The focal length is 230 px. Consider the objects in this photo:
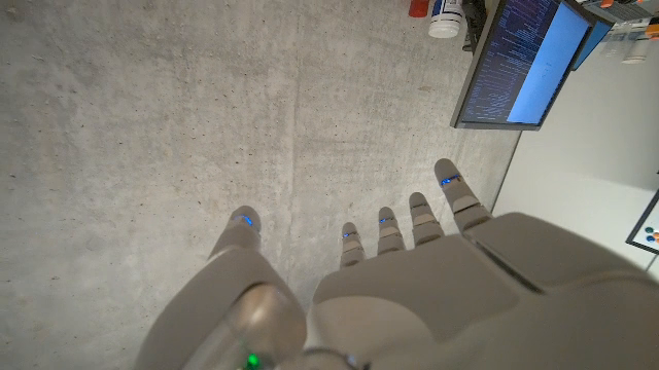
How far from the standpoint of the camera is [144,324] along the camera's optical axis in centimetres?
89.5

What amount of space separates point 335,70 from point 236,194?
0.600 meters

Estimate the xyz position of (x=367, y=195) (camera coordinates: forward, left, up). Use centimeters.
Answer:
(125.7, -20.1, 0.3)

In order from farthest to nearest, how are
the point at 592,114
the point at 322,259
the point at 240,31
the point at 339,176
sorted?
the point at 592,114
the point at 322,259
the point at 339,176
the point at 240,31

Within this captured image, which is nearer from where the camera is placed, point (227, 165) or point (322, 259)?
point (227, 165)

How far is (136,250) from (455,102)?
1659 millimetres

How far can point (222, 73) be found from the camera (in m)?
0.731

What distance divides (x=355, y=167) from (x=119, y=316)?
1.093 meters

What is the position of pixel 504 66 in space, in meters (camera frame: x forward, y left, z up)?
(0.684, -0.520, 0.360)

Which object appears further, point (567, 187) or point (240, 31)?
point (567, 187)

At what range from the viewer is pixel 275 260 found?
109.8 cm

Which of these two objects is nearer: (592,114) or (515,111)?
(515,111)

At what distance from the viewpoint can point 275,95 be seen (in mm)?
833

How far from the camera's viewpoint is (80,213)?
26.61 inches

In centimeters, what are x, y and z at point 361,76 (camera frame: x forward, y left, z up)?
(98.3, -13.5, 47.6)

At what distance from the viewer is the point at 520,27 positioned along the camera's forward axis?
64.5 centimetres

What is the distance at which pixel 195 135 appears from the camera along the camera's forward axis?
751mm

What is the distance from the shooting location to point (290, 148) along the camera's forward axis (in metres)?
0.936

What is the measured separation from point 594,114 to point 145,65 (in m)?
2.479

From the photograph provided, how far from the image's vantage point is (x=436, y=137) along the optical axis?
1370mm

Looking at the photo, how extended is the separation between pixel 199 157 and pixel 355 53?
0.706 metres

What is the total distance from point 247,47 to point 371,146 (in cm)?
65.8

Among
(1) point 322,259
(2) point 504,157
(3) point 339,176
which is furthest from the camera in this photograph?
(2) point 504,157
